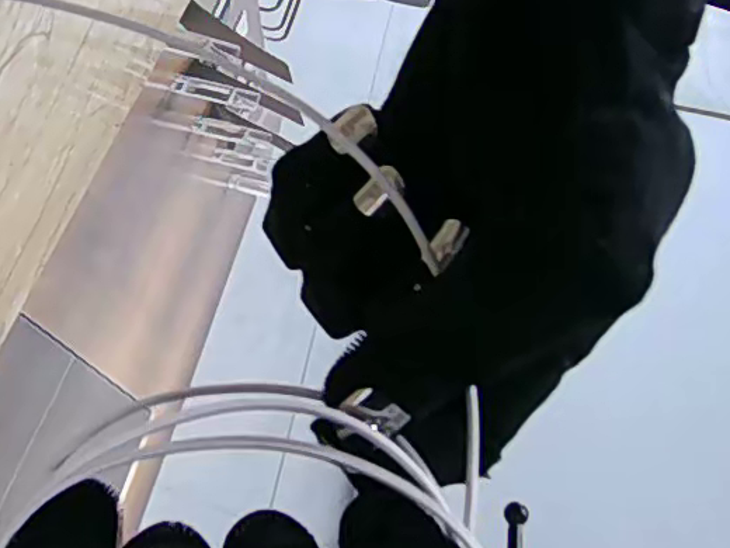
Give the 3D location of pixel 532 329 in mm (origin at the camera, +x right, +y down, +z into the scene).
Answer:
(32, 11, 159)

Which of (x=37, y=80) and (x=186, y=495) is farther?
(x=186, y=495)

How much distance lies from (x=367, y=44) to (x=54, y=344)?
0.646m

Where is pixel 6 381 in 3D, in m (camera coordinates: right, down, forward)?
(-0.258, 0.077, 0.526)

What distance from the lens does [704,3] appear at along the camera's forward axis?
17.5 cm

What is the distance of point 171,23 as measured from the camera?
2.343 feet

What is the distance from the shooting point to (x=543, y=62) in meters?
0.169

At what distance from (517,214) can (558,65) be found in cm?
3.3

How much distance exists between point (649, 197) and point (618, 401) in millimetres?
639

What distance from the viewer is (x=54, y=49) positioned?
416 mm

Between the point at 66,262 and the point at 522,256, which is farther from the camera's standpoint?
the point at 66,262

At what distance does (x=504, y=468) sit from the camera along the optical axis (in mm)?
683

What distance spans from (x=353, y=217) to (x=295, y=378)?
0.459m

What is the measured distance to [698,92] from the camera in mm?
1151

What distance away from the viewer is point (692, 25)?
17.7 cm

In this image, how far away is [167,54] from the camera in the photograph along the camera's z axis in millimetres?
839

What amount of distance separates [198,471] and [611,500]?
360 mm

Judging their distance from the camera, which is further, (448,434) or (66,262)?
(66,262)

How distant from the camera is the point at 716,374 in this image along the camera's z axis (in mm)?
829

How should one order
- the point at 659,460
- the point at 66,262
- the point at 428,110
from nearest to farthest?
the point at 428,110, the point at 66,262, the point at 659,460

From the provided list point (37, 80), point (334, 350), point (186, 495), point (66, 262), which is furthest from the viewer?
point (334, 350)

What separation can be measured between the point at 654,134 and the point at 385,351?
0.238 feet

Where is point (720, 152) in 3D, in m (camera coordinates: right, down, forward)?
(0.462, -0.162, 1.072)
